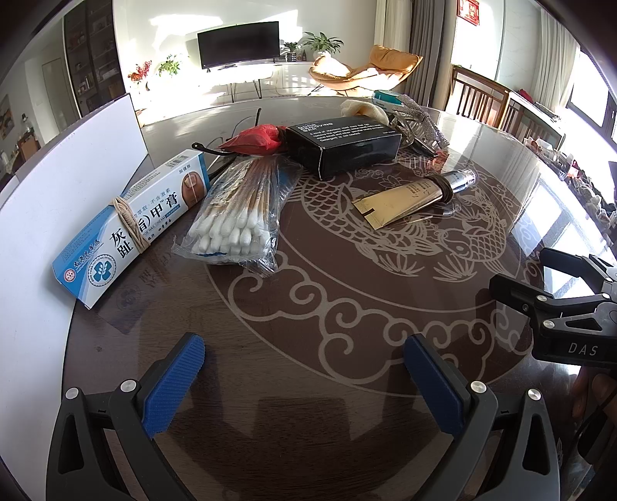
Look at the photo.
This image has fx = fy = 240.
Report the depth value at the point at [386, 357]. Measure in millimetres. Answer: 110 millimetres
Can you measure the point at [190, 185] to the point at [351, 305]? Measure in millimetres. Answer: 146 millimetres
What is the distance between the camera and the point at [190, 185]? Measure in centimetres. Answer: 16.2 centimetres
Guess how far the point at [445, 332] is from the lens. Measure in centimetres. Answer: 11.5 centimetres
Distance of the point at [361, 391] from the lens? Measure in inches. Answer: 3.9 inches
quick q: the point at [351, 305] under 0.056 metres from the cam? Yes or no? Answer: no
